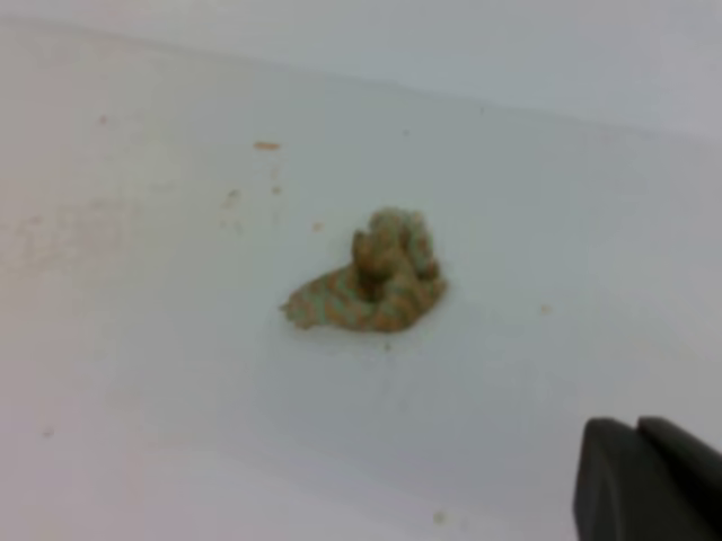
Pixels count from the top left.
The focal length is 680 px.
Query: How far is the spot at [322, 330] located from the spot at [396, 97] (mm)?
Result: It comes to 281 mm.
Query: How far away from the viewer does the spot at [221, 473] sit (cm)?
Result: The depth is 36.5 cm.
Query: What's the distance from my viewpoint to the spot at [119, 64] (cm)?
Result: Around 63.7 cm.
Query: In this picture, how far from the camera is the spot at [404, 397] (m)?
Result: 0.401 m.
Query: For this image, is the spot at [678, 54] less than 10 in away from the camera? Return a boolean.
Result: False
